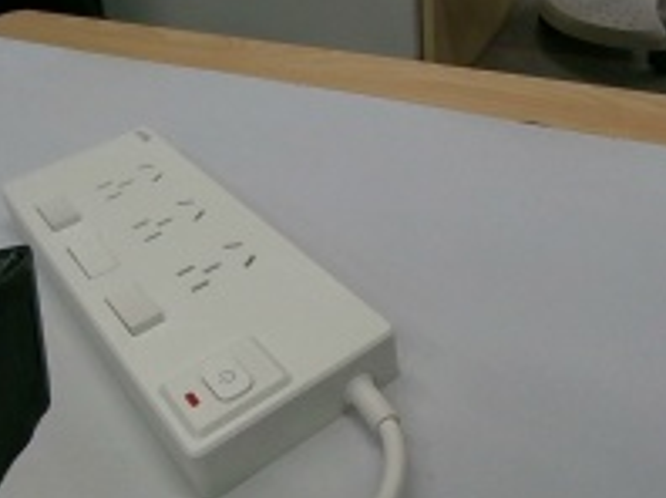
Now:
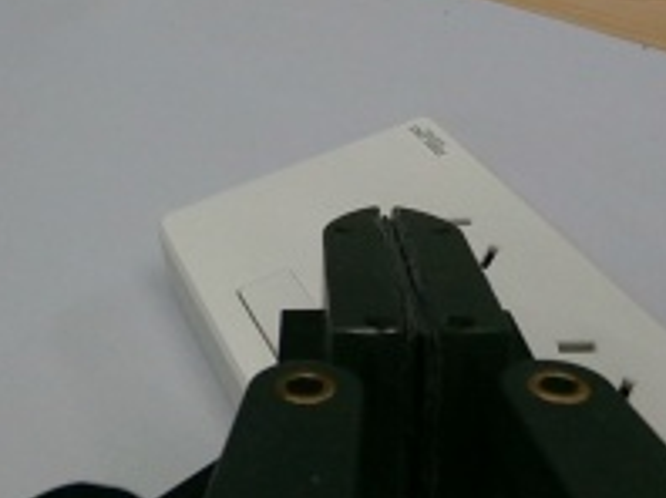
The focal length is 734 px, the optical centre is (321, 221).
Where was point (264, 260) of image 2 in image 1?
[51, 195]
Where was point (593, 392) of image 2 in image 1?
on the gripper
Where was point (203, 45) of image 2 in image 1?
[43, 117]
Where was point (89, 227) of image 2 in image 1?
out of view
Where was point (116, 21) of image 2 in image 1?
out of view
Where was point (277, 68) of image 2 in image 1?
[86, 123]
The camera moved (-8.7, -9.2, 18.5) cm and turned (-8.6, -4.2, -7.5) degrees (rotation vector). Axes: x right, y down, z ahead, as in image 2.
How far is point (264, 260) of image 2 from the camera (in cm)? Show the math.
Match in image 1: (51, 195)
Lens distortion: small
Without the rotation = (51, 195) rotated by (8.6, 4.2, 7.5) degrees = (119, 54)
Disparity in y = 54 − 260 = -206 px
Pixels from centre = 54 − 221 = -167 px
Depth = (focal length × move down − pixels from centre × move ahead) ÷ disparity = (734 × (-9.2) − (-167) × 18.5) ÷ (-206) = (-6752.8 − (-3089.5)) ÷ (-206) = -3663.3 ÷ (-206) = 17.8 cm
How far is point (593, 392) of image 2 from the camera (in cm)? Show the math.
Match in image 1: it moves with the camera, so can't triangulate
Depth ≈ 6.9 cm
